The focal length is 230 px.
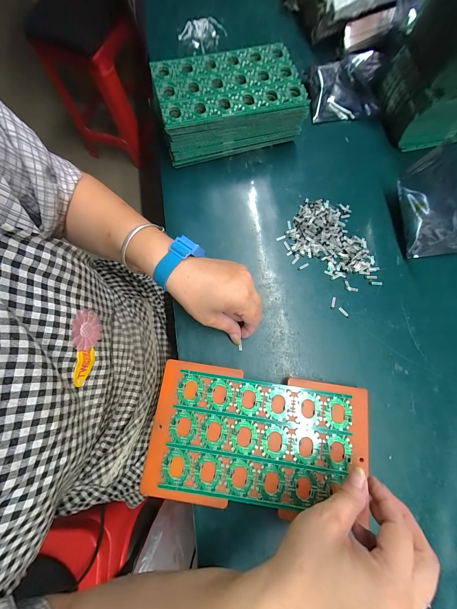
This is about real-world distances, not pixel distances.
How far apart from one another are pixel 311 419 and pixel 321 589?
0.413 ft

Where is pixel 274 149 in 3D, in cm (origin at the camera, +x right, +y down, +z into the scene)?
(7.8, -26.2, 38.4)

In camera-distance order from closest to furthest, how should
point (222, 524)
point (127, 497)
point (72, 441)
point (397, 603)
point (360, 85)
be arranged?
point (397, 603) < point (72, 441) < point (222, 524) < point (127, 497) < point (360, 85)

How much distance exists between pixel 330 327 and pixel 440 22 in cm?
44.8

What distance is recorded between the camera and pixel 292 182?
0.367 m

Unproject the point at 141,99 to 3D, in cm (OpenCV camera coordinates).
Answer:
(-42.0, -98.4, 108.9)

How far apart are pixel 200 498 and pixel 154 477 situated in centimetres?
5.3

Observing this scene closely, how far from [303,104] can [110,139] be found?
49.66 inches

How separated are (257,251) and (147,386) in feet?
0.827

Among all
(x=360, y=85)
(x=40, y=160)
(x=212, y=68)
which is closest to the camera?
(x=40, y=160)

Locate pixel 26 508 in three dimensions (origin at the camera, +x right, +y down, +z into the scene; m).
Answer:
(-0.142, 0.144, 0.160)

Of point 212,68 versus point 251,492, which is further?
point 212,68

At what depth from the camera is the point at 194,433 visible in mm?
252

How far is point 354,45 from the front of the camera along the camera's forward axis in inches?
18.44

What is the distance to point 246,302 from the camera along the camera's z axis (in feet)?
0.767

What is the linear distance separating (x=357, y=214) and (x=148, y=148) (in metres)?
1.233

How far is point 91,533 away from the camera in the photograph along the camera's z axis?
1.567ft

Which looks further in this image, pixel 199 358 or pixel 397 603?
pixel 199 358

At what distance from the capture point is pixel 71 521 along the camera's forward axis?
484 millimetres

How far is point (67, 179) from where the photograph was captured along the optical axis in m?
0.274

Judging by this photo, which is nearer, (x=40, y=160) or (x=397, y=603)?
(x=397, y=603)

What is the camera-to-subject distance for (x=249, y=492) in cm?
23.9

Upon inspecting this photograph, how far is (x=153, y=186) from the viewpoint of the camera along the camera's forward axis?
1329 mm
